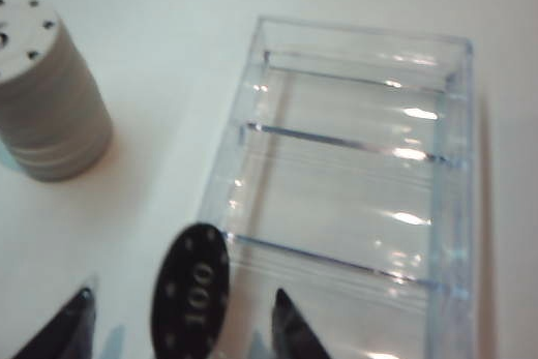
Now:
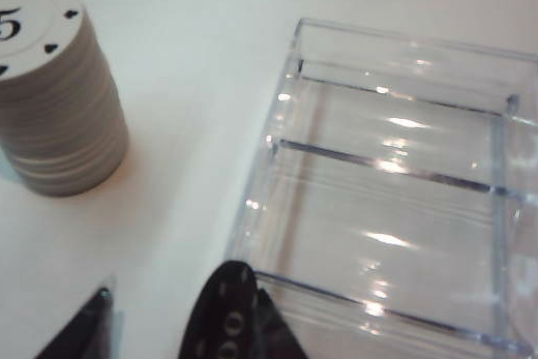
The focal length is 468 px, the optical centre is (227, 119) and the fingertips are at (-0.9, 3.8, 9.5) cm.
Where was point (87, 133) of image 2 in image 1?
[71, 126]
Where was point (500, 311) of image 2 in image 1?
[434, 260]
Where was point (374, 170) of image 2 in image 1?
[329, 146]
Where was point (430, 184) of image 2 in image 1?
[379, 156]
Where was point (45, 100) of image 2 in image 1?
[31, 99]
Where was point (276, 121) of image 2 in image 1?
[243, 108]
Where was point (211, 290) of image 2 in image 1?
[179, 245]
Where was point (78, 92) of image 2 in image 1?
[59, 91]
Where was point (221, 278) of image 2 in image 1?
[188, 236]
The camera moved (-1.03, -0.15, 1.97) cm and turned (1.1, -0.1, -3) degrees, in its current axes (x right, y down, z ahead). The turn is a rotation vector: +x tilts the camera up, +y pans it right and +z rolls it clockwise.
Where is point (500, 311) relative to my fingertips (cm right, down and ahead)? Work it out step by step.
Match in image 1: (434, 260)
Lens distortion: small
Without the rotation = (434, 260) rotated by (-1.1, 0.1, 3) degrees = (428, 281)
Shift in x = 428 - 500 = -72 px
Pixels from centre = 428 - 227 = 201 px
Depth = (focal length × move right - pixels from centre × move ahead) / shift = (468 × (-1.03) - 201 × 1.97) / (-72) = (-482.04 - 395.97) / (-72) = -878.01 / (-72) = 12.2 cm
Right of the camera = (x - centre x) × depth / focal length = (500 - 227) × 12.2 / 468 = 7.1 cm
Down from the camera = (y - centre y) × depth / focal length = (311 - 119) × 12.2 / 468 = 5.0 cm
Offset = (right, down, depth) - fingertips = (7.1, 5.0, 12.2) - (-0.9, 3.8, 9.5) = (8.0, 1.2, 2.7) cm
If I closed now, would that point be between the fingertips? no
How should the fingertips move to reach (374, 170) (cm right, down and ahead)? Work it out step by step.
Match in image 1: (329, 146)
Lens distortion: small
Without the rotation = (329, 146) rotated by (-1.1, 0.1, 3) degrees = (328, 160)
Shift in x = 328 - 374 = -46 px
Pixels from centre = 328 - 227 = 101 px
Depth = (focal length × move right - pixels from centre × move ahead) / shift = (468 × (-1.03) - 101 × 1.97) / (-46) = (-482.04 - 198.97) / (-46) = -681.01 / (-46) = 14.8 cm
Right of the camera = (x - centre x) × depth / focal length = (374 - 227) × 14.8 / 468 = 4.6 cm
Down from the camera = (y - centre y) × depth / focal length = (170 - 119) × 14.8 / 468 = 1.6 cm
Offset = (right, down, depth) - fingertips = (4.6, 1.6, 14.8) - (-0.9, 3.8, 9.5) = (5.5, -2.2, 5.3) cm
If I closed now, would that point be between the fingertips? no
